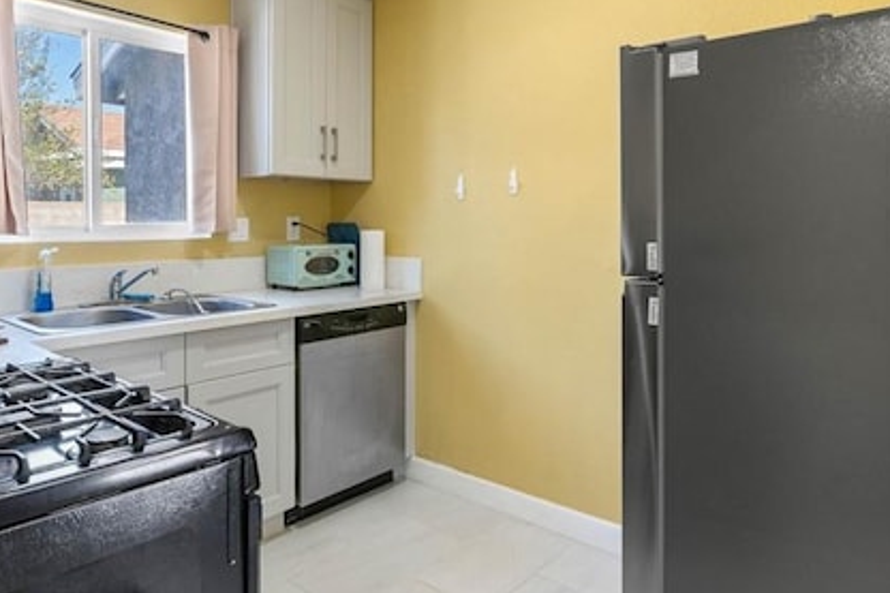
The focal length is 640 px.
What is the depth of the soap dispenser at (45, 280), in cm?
239.3
